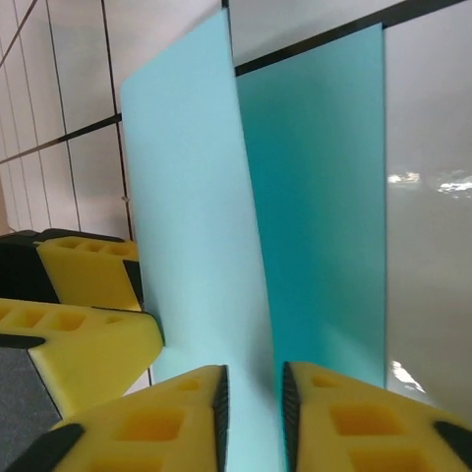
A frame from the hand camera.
Question: Work out how much the end effector should move sideways and vertically to point at the turquoise paper at pixel <312, 107>.
Answer: right: 14mm, up: 58mm

Question: tcp to the turquoise paper at pixel <312, 107> along the approach axis, how far
Answer: 36mm

